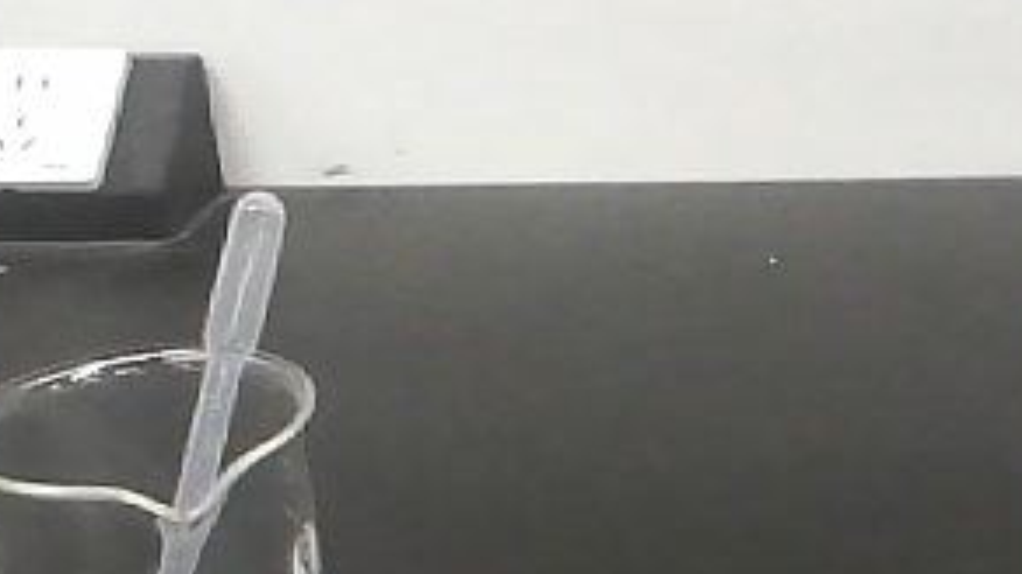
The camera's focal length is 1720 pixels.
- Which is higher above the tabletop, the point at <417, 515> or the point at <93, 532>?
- The point at <93, 532> is higher.
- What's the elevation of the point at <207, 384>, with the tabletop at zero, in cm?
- Its height is 9.3 cm.
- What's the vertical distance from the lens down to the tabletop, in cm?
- It's 24.8 cm up.
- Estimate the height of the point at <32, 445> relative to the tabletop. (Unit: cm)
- It's 8.5 cm up.
